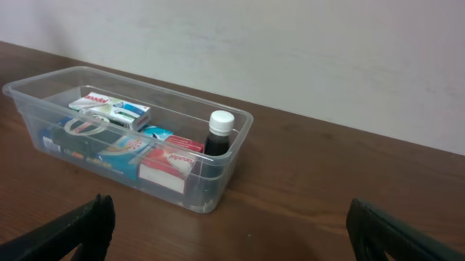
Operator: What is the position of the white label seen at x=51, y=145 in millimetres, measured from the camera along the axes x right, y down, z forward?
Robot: (-256, 23, 333)
